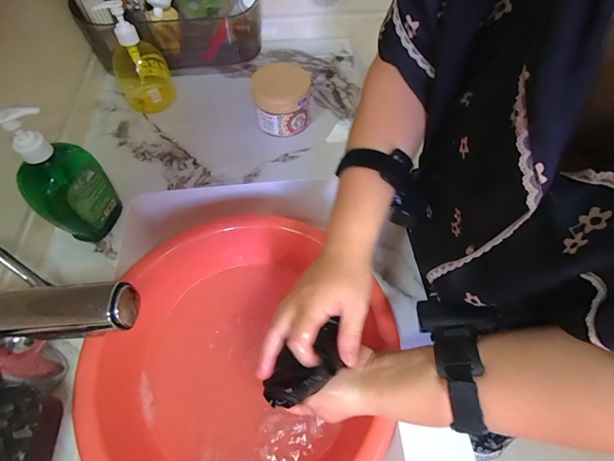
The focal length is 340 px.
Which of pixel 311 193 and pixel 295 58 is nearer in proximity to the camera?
pixel 311 193

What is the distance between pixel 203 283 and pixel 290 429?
233mm

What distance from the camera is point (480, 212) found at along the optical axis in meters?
0.370

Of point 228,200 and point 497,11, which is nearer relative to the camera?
point 497,11

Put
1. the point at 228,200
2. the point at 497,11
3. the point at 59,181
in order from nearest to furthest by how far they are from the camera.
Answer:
the point at 497,11
the point at 59,181
the point at 228,200

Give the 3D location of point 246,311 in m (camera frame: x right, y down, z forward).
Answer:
(-0.087, 0.116, 0.493)

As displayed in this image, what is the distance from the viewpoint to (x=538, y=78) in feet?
0.624

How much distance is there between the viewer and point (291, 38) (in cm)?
72.8

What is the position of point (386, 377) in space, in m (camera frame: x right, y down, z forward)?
(0.072, 0.133, 0.312)

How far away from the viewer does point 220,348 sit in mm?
466

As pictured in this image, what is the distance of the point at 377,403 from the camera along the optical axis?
308 mm

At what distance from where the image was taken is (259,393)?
43.7cm

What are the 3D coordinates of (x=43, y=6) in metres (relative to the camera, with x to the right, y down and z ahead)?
(-0.407, -0.346, 0.531)

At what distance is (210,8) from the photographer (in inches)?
25.53

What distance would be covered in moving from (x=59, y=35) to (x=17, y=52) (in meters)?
0.082

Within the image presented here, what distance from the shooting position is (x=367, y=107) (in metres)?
0.361

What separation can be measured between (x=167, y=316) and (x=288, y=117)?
0.354 meters

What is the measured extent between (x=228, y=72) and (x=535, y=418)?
2.292 ft

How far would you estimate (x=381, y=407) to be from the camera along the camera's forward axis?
30.6 cm

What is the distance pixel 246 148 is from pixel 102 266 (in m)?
0.357

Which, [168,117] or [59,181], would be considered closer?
[59,181]

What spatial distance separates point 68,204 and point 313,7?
22.89 inches

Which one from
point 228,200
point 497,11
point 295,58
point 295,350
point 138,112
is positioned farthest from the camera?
point 295,58
